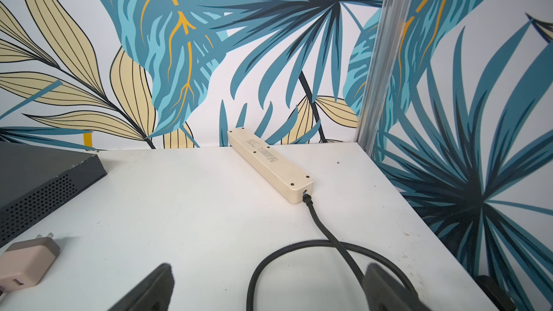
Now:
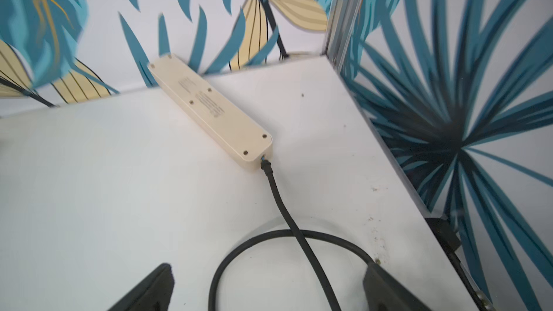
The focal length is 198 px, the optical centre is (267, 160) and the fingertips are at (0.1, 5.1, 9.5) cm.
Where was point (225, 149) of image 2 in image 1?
[275, 187]
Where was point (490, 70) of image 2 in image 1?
[483, 137]
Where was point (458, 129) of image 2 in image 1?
[476, 186]
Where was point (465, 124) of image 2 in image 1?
[479, 181]
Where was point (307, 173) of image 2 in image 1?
[343, 215]
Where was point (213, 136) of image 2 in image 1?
[267, 175]
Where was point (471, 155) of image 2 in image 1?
[494, 207]
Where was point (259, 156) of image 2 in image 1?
[302, 189]
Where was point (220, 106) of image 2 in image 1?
[275, 156]
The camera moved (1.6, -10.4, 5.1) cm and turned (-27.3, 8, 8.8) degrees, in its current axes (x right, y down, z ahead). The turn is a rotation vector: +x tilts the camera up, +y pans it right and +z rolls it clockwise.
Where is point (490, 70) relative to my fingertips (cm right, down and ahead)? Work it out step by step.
Same point in image 1: (483, 137)
Lens distortion: small
With the camera's turn undone = (483, 137) rotated by (27.3, -8, -8.8) degrees = (455, 2)
Shift in y = 2 - 70 = -68 px
Pixels from centre = 2 - 160 = -158 px
Depth = (focal length * move down - pixels from centre * move ahead) / shift = (198 * (-10.4) - (-158) * 5.1) / (-68) = (-2059.2 - (-805.8)) / (-68) = -1253.4 / (-68) = 18.4 cm
Right of the camera ~ 20.9 cm
Down from the camera ~ -7.9 cm
Offset = (right, down, depth) - fingertips = (20.9, -7.9, 18.4) - (0.1, 5.1, 9.5) = (20.8, -13.0, 8.9) cm
Would the fingertips close on that exact spot? no
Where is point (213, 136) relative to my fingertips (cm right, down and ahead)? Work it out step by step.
Same point in image 1: (267, 175)
Lens distortion: small
With the camera's turn undone = (267, 175) rotated by (27.3, -8, -8.8) degrees = (232, 78)
Shift in y = 78 - 136 = -58 px
Pixels from centre = 78 - 160 = -82 px
Depth = (focal length * move down - pixels from centre * move ahead) / shift = (198 * (-10.4) - (-82) * 5.1) / (-58) = (-2059.2 - (-418.2)) / (-58) = -1641 / (-58) = 28.3 cm
Right of the camera ~ -7.7 cm
Down from the camera ~ -3.2 cm
Offset = (right, down, depth) - fingertips = (-7.7, -3.2, 28.3) - (0.1, 5.1, 9.5) = (-7.8, -8.3, 18.8) cm
Would the fingertips close on that exact spot? no
